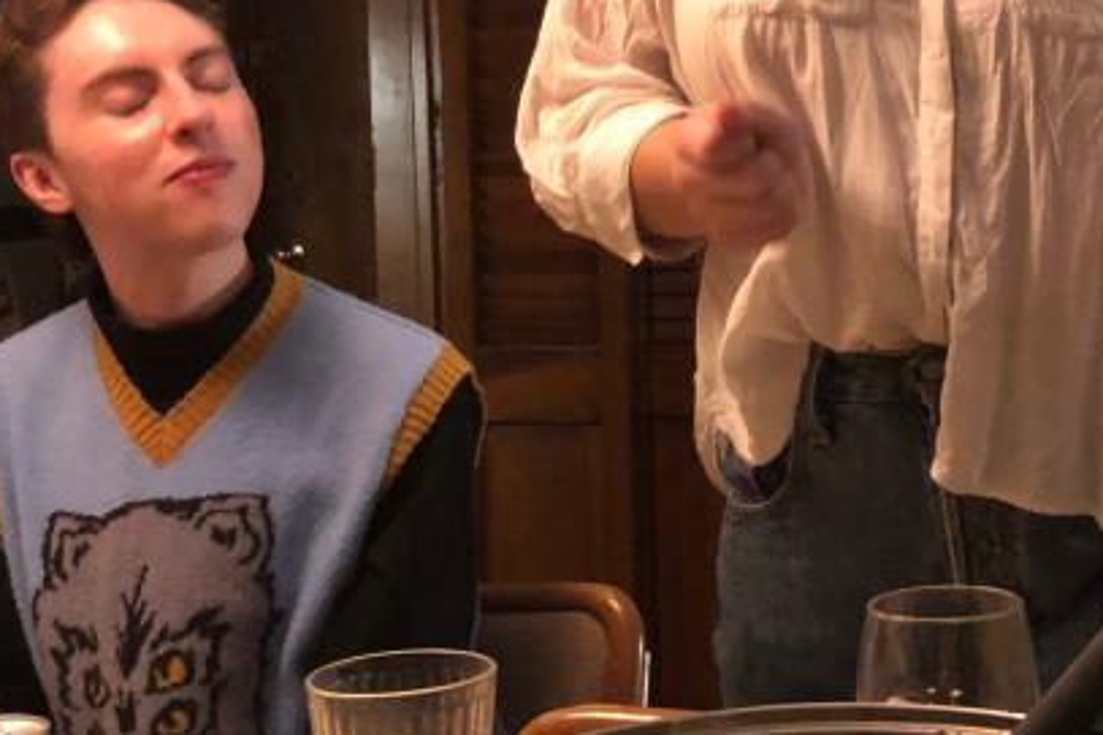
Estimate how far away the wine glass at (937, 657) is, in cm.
85.4
